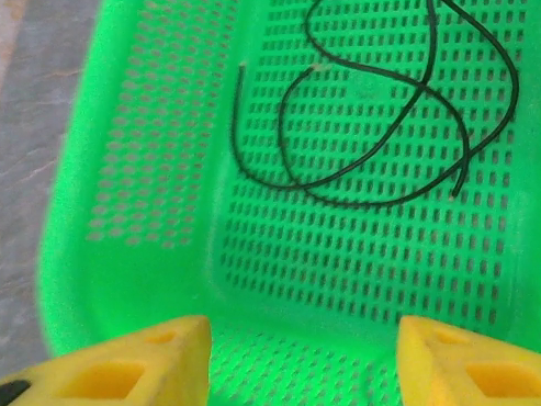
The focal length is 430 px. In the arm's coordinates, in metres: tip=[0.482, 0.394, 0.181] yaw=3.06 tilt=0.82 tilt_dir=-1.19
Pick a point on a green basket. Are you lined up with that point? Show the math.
Green basket: pixel (135, 135)
Going straight down, the gripper lands at: (428, 309)
Gap right in the picture ~ -0.146 m
Gap up in the picture ~ 0.096 m
Picture right, in the arm's axes = (cos(yaw), sin(yaw)) = (cos(3.06), sin(3.06)) = (-0.997, 0.082)
Picture up, in the arm's axes = (-sin(yaw), cos(yaw)) = (-0.082, -0.997)
Move = gap right * picture right + gap up * picture up = -0.146 * (-0.997, 0.082) + 0.096 * (-0.082, -0.997) = (0.138, -0.108) m
Goal = tip + move = (0.482, 0.394) + (0.138, -0.108) = (0.620, 0.286) m
Length of the move = sqrt(0.138**2 + (-0.108)**2) = 0.175 m
Lined up (within 0.02 m)? 0.175 >= 0.02, so no
